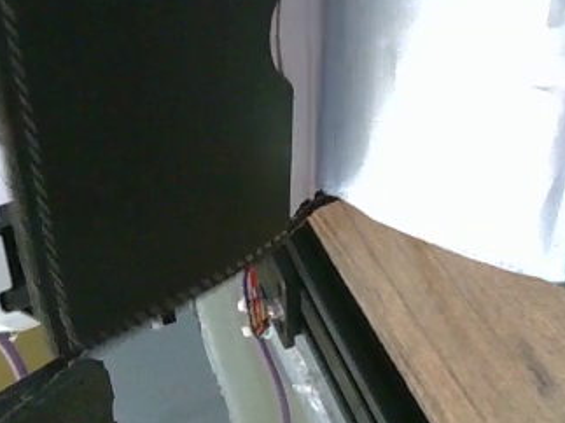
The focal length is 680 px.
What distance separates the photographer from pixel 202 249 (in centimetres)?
15.9

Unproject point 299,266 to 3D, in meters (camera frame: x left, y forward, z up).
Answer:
(-0.011, 0.400, -0.031)

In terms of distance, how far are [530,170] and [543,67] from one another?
0.02m

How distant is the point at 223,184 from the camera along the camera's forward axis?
15.5cm

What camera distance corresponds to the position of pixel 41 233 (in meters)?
0.13

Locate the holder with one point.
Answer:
[121,25]

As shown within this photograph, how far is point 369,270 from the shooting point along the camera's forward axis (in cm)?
29.5

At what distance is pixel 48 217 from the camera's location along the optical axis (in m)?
0.12

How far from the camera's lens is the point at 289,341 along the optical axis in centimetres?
44.7

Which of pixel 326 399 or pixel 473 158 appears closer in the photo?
pixel 473 158

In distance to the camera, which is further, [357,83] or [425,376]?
[425,376]

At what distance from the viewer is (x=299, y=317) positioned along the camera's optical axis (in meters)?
0.43

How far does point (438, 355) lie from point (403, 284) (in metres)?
0.03

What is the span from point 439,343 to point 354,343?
4.17 inches

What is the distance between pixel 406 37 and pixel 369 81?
0.62 inches

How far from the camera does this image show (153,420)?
380.4cm

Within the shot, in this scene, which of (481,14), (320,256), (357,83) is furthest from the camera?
(320,256)

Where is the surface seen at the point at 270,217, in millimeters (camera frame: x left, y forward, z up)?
(3, 173, -1)
